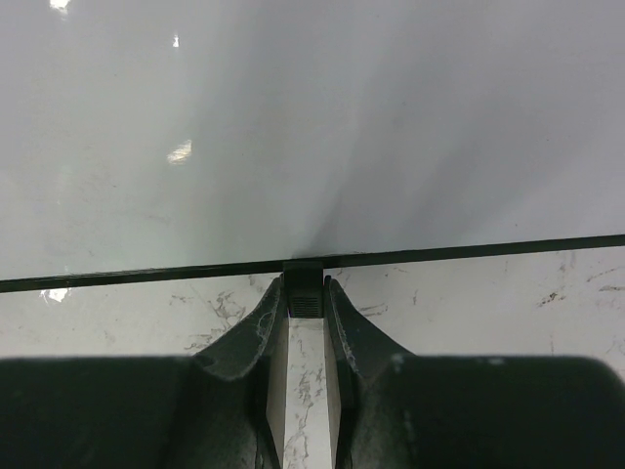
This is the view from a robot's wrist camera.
Estimate the true distance between the spot at pixel column 20, row 314 and the spot at pixel column 513, row 230. Reply in plain English.
Answer: ~20.8 cm
What is the distance between the camera and the board at column 294, row 127? Reply in plain English.
Answer: Roughly 14.8 cm from the viewpoint.
Find the depth of the spot at pixel column 302, row 32. Reply in plain English.
Answer: Estimated at 14.3 cm.
How far is the board at column 294, row 127 to the spot at pixel column 197, row 253? Reply in plain English.
Answer: Somewhere around 6.3 cm.
